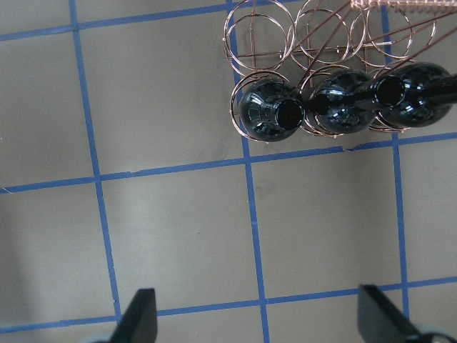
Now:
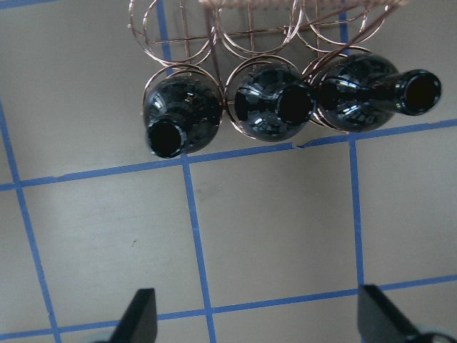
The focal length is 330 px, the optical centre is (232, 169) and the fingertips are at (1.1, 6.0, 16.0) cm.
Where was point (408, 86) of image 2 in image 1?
out of view
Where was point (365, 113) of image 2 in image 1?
[424, 110]
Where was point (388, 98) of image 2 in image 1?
[450, 92]
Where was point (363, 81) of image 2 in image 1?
[426, 83]
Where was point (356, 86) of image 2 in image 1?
[420, 87]
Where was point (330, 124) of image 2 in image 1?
[388, 123]
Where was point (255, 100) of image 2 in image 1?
[335, 97]
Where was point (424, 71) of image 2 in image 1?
out of view
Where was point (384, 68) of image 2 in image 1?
[440, 73]
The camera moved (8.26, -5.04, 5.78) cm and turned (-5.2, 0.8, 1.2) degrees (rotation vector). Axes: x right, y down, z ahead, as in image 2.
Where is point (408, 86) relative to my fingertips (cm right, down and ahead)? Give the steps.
In image 1: out of view, so can't triangulate
Depth by eye ~ 20.6 cm
Right of the camera = (x - centre x) * depth / focal length = (408 - 232) * 20.6 / 330 = 11.0 cm
Down from the camera = (y - centre y) * depth / focal length = (86 - 169) * 20.6 / 330 = -5.2 cm
Offset = (right, down, depth) - fingertips = (11.0, -5.2, 20.6) - (1.1, 6.0, 16.0) = (9.9, -11.2, 4.6) cm
Between the fingers? no
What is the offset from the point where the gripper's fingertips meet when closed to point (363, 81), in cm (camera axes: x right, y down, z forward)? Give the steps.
In image 1: (426, 83)
Lens distortion: small
With the camera's turn undone = (426, 83) rotated by (5.2, -0.8, -1.2) degrees = (423, 47)
Disparity in x = 423 - 363 = 60 px
Pixels from centre = 423 - 232 = 191 px
Depth = (focal length * move right - pixels from centre * move ahead) / disparity = (330 * 8.26 - 191 * 5.78) / 60 = (2725.8 - 1103.98) / 60 = 1621.82 / 60 = 27.0 cm
Right of the camera = (x - centre x) * depth / focal length = (363 - 232) * 27.0 / 330 = 10.7 cm
Down from the camera = (y - centre y) * depth / focal length = (81 - 169) * 27.0 / 330 = -7.2 cm
Offset = (right, down, depth) - fingertips = (10.7, -7.2, 27.0) - (1.1, 6.0, 16.0) = (9.6, -13.2, 11.0) cm
Between the fingers? no
